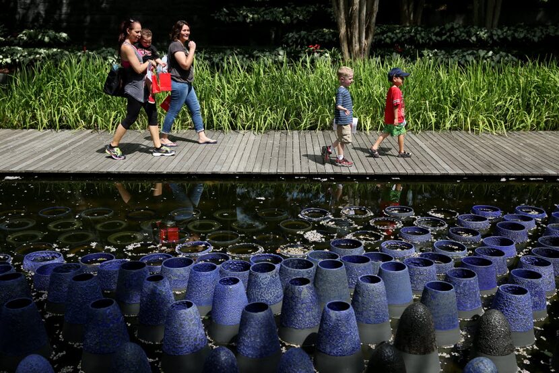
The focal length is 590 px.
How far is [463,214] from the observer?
606 cm

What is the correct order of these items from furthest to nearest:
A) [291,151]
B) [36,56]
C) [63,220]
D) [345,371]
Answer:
[36,56] → [291,151] → [63,220] → [345,371]

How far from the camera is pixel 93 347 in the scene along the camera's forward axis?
3172 mm

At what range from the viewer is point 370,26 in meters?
12.7

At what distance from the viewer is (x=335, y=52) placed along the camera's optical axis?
13.7m

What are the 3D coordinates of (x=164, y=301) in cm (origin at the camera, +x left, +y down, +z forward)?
(69, 69, 353)

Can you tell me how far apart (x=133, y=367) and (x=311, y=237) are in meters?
2.83

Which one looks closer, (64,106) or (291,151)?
(291,151)

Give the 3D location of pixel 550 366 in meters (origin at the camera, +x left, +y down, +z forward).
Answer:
(-1.49, 0.99, 3.23)

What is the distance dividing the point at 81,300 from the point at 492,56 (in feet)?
43.4

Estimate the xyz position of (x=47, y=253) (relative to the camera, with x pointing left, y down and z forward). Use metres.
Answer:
(1.90, 0.55, 4.81)

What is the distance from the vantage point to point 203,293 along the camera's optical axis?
3811 millimetres

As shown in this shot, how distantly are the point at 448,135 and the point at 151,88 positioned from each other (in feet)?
15.7

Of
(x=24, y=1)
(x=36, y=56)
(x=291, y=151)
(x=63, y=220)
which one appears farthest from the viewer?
(x=24, y=1)

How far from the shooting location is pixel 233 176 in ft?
24.1

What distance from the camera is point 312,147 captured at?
870 cm

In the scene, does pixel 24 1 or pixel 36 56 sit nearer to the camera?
pixel 36 56

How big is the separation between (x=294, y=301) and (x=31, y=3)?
18525 mm

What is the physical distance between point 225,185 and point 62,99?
4.39m

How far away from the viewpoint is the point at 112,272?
4.20m

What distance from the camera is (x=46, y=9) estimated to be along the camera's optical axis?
61.9ft

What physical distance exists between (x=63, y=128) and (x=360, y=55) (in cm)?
618

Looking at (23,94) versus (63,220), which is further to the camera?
(23,94)
